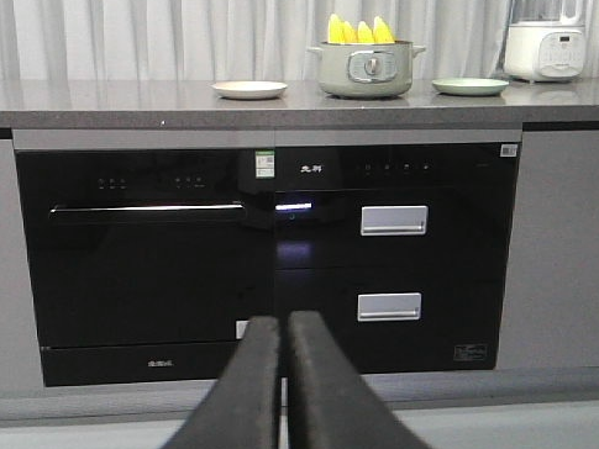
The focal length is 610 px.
Operator: how far away is the black oven located at (146, 265) from the camera in this shot
[feet]
Robot: 4.8 feet
Operator: how far away is the spot at (172, 357) from the camera in this shot
[feet]
Robot: 5.1 feet
Operator: how far away is the pot located at (367, 72) from the camera in this shot
[feet]
Robot: 5.1 feet
